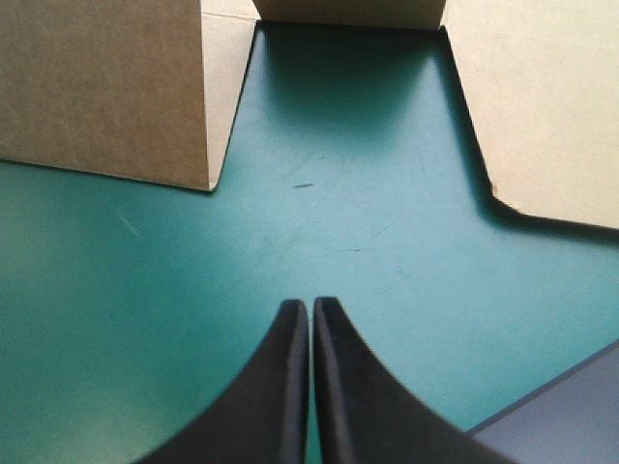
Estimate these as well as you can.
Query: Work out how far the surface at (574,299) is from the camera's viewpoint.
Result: About 219mm.
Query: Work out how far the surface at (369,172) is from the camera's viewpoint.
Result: About 243mm.
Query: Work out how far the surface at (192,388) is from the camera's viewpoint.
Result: About 211mm.
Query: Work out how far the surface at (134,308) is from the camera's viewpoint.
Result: About 223mm.
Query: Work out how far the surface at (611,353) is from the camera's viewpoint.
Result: About 211mm.
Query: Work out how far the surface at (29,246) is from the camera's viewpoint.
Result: About 235mm.
